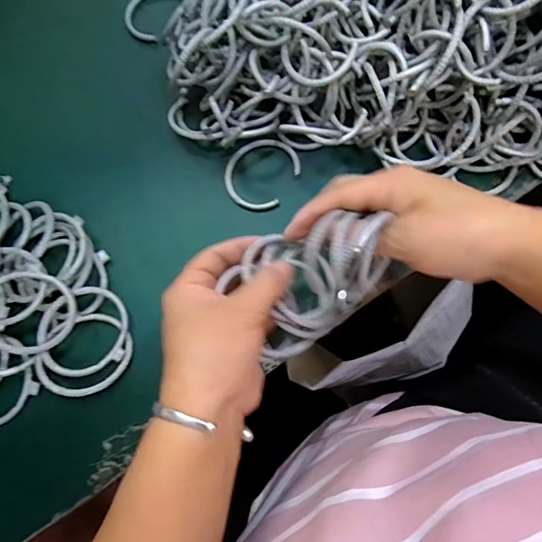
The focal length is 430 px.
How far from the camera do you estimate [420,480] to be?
0.224 m

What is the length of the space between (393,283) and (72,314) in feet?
0.771

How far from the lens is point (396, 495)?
0.727ft

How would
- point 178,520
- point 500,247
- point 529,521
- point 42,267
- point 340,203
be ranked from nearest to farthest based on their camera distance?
point 529,521, point 178,520, point 500,247, point 340,203, point 42,267

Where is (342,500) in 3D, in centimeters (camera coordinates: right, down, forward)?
(3.8, 12.1, 22.6)

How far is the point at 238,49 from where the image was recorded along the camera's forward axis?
0.319 m

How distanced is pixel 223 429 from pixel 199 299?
0.241ft

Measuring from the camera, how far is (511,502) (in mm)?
193

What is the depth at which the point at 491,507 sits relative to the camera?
0.196 metres

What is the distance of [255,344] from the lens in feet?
0.796

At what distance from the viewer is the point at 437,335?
0.438 meters

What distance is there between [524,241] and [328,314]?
0.389 ft

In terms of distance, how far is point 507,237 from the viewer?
0.229m

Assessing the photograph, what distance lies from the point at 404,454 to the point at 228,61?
293 mm

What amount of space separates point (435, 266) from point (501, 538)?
0.132 m

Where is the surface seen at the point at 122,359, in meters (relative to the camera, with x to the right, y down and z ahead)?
(-0.109, 0.065, 0.315)

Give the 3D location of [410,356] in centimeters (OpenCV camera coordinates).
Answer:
(13.7, 8.5, 42.3)

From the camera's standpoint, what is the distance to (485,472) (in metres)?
0.212

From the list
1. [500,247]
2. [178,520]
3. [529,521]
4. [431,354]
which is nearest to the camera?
[529,521]

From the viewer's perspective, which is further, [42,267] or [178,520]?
[42,267]

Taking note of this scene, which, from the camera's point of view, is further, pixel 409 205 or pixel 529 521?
pixel 409 205

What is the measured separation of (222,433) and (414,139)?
0.883ft

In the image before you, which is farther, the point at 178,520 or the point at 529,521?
the point at 178,520
